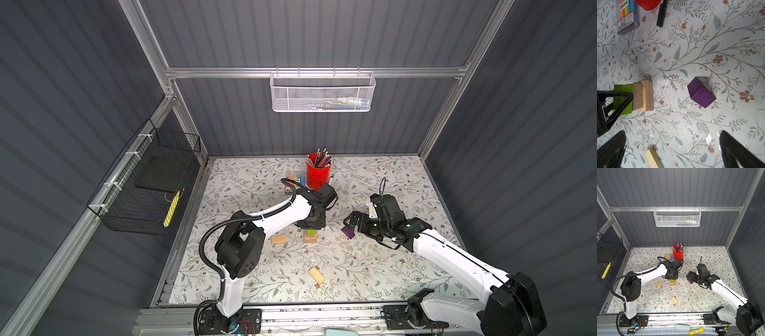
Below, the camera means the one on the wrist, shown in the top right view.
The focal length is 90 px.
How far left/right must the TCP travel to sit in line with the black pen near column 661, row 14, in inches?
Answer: About 1.0 in left.
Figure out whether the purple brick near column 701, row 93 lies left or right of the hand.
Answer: Right, as far as I can tell.
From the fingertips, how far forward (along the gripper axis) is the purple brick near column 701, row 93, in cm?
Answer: Looks like 8.2 cm.
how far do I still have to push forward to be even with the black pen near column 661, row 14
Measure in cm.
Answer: 21.7 cm or so.
